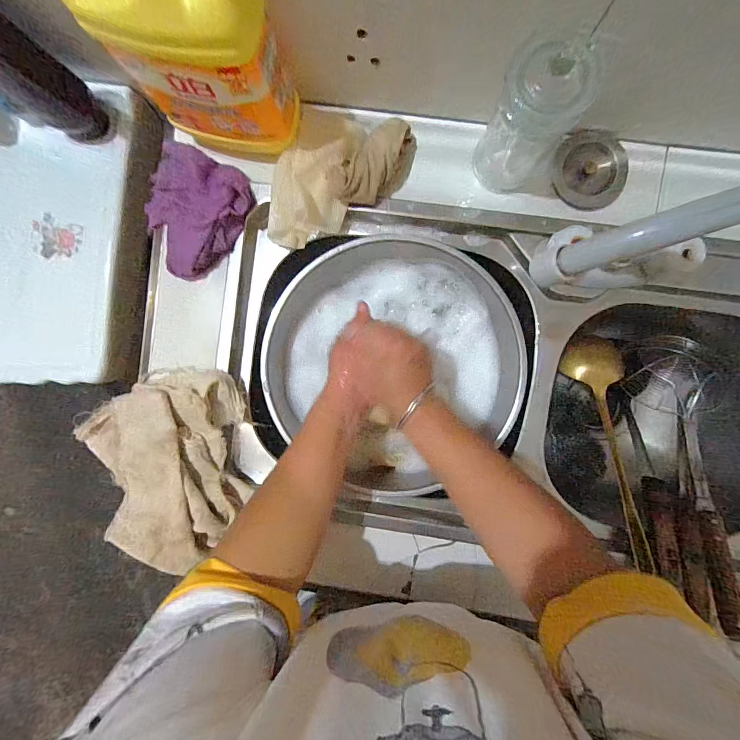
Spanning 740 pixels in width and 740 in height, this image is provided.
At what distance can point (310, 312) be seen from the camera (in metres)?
0.514

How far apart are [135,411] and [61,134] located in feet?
1.236

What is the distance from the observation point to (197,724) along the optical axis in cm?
19.5

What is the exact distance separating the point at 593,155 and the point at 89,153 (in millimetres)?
616

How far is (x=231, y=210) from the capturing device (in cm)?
41.3

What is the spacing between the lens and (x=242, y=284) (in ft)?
1.494

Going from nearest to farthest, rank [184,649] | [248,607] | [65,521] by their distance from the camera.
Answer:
[184,649], [248,607], [65,521]

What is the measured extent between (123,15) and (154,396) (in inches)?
13.54

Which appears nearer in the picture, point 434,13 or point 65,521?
point 434,13

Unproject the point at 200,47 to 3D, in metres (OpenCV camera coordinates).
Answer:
(-0.134, -0.254, 0.286)

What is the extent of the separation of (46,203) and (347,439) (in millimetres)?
508

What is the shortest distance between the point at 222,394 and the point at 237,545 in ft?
0.616

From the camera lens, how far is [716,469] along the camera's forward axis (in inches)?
19.31

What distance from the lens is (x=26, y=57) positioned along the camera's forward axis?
37.1cm

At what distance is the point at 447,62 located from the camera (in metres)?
0.444

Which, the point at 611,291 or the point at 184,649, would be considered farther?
the point at 611,291

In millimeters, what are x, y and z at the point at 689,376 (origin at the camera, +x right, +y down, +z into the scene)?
(432, 9, 491)

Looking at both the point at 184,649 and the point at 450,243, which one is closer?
the point at 184,649

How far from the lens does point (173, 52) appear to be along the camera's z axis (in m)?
0.296

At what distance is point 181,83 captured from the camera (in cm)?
32.4

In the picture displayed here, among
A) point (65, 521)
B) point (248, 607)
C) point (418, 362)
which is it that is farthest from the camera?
point (65, 521)

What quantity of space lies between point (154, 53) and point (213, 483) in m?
0.418

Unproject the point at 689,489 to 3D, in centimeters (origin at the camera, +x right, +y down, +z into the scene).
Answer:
(39.7, 14.8, 45.0)
